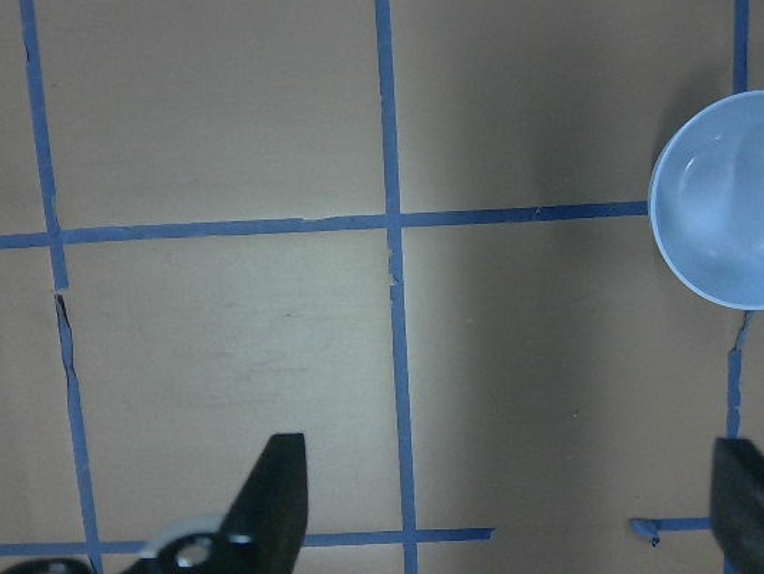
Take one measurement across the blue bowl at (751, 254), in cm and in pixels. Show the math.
Physical size ≈ 13.3 cm
Edge pixels: (734, 95), (751, 308)
Size in pixels = √((751 - 734)² + (308 - 95)²) = 214 px
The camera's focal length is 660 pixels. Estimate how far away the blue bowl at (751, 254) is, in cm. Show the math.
Depth = focal length × physical size / size in pixels = 660 × 13.3 / 214 = 41.0 cm
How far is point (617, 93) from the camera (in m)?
0.46
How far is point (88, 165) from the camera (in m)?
0.47
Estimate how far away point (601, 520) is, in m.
0.50
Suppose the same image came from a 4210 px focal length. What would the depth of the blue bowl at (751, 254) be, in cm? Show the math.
Depth = focal length × physical size / size in pixels = 4210 × 13.3 / 214 = 261.6 cm
